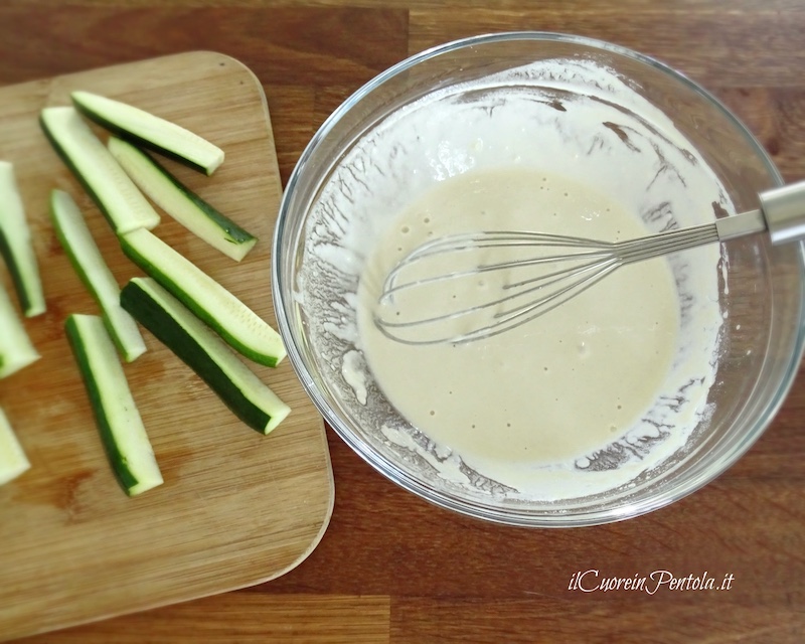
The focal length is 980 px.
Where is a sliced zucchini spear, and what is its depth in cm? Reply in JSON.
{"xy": [113, 405], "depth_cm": 41.6}
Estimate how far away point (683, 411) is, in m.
0.409
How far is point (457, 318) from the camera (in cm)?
41.5
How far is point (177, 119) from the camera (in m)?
0.441
